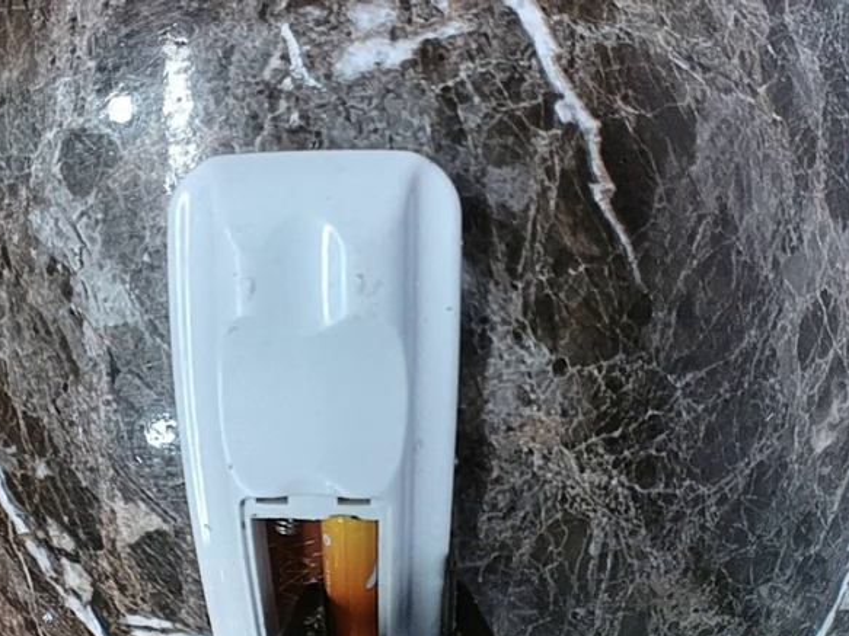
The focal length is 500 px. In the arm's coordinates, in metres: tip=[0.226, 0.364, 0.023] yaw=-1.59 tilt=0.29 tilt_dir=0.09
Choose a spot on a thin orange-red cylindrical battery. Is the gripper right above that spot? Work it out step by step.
Thin orange-red cylindrical battery: pixel (348, 539)
Where the gripper would land: (384, 603)
Offset right in the image ≈ -0.005 m
Offset up in the image ≈ 0.022 m
Image right, in the arm's axes = (cos(yaw), sin(yaw)) = (cos(-1.59), sin(-1.59)) = (-0.019, -1.000)
Image up, in the arm's axes = (-sin(yaw), cos(yaw)) = (1.000, -0.019)
Move = offset right × image right + offset up × image up = -0.005 × (-0.019, -1.000) + 0.022 × (1.000, -0.019) = (0.022, 0.005) m
New position = tip + move = (0.226, 0.364) + (0.022, 0.005) = (0.248, 0.369) m
Length of the move = √(0.022² + 0.005²) = 0.023 m
Lined up (within 0.02 m)? 0.023 ≥ 0.02, so no
